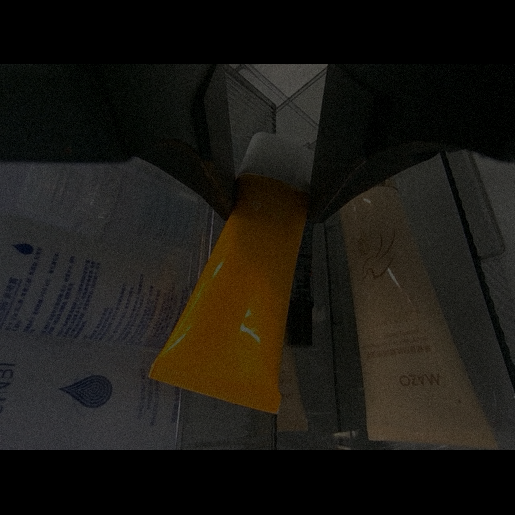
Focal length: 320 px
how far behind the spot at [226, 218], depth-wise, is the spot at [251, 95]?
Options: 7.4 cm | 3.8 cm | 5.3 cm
7.4 cm

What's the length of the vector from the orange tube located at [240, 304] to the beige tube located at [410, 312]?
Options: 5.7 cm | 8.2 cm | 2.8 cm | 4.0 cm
8.2 cm

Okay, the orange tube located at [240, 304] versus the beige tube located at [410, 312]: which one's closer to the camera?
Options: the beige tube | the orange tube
the orange tube

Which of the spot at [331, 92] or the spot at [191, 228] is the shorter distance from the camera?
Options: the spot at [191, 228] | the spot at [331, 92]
the spot at [331, 92]

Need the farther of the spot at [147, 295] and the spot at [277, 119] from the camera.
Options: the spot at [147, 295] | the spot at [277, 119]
the spot at [277, 119]

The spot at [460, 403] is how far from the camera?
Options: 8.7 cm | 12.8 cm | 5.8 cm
12.8 cm

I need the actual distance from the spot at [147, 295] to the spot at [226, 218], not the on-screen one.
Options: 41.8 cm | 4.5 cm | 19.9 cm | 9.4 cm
4.5 cm

